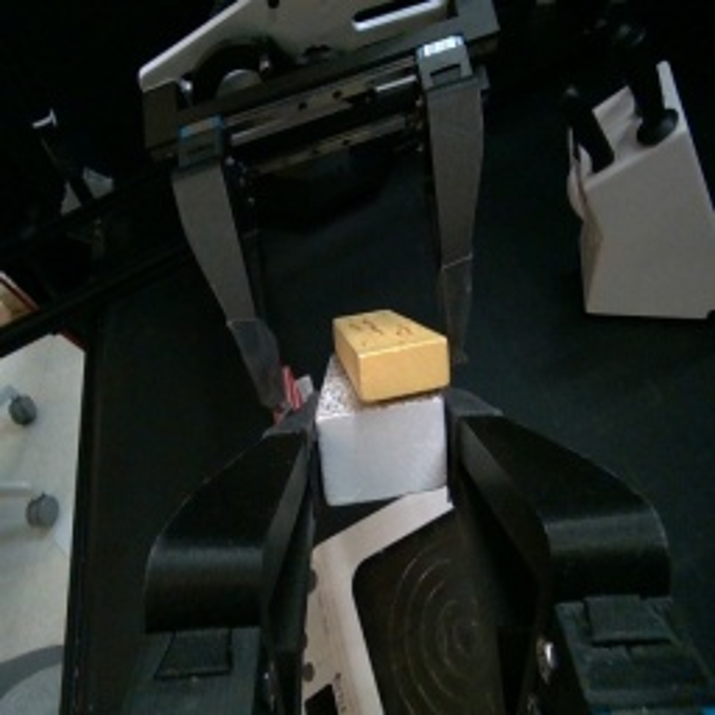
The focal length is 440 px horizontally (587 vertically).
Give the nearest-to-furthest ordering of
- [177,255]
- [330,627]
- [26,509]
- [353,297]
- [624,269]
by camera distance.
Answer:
[330,627] < [624,269] < [353,297] < [177,255] < [26,509]

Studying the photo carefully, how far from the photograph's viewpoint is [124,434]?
45.3 centimetres

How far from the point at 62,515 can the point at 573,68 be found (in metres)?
1.654

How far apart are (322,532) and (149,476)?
0.186 metres

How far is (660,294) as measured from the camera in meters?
0.360

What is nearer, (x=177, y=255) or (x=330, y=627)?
(x=330, y=627)

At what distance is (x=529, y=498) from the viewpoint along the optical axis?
80 millimetres

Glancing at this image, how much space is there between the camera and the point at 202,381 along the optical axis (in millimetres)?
467

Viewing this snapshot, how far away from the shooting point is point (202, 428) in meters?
0.434

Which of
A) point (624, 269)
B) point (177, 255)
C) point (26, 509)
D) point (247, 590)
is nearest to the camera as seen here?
point (247, 590)

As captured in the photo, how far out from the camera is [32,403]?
173.0 centimetres

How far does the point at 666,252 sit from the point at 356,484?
33.5 cm

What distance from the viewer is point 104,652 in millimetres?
339

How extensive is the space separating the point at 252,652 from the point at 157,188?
752 millimetres

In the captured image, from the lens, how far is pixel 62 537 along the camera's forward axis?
53.76 inches

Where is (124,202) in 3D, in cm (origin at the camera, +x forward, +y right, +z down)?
(70.3, -37.6, -18.9)

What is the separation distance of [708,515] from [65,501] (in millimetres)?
1694

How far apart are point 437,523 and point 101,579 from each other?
288 millimetres

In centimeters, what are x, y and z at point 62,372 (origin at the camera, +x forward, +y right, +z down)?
(181.7, -122.9, 4.4)

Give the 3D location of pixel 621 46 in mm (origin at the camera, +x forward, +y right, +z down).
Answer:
(264, 161, -143)

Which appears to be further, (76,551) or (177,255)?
(177,255)

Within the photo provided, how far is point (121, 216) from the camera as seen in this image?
701mm

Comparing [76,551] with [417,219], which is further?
[417,219]
